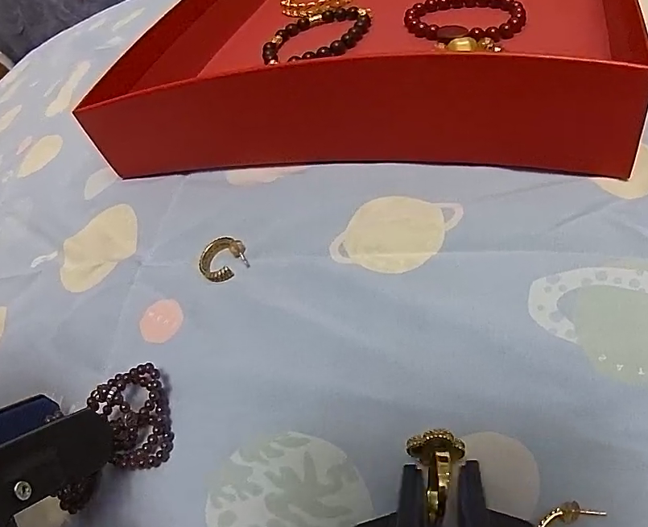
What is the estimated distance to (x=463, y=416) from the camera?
0.125 meters

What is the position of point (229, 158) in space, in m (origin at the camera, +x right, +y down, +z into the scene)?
(-0.043, -0.046, 0.214)

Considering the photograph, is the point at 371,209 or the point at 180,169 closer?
the point at 371,209

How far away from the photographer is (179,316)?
0.180 meters

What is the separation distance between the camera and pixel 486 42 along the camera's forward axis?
0.216 m

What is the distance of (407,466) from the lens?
111 mm

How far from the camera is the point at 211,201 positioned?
0.212 meters

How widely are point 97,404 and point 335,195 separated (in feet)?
0.378

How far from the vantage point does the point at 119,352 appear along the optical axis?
0.182 m

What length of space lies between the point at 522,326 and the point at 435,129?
75mm

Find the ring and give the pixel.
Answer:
(436,474)

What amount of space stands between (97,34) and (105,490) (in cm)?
51.5

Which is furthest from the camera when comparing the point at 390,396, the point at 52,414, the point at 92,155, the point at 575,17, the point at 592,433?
the point at 92,155

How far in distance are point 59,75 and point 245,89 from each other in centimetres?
39.4

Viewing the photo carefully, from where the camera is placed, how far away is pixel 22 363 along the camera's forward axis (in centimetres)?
20.4

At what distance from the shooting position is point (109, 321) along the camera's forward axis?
0.194 m

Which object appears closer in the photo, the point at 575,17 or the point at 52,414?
the point at 52,414

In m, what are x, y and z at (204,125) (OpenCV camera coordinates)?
(-0.051, -0.058, 0.201)
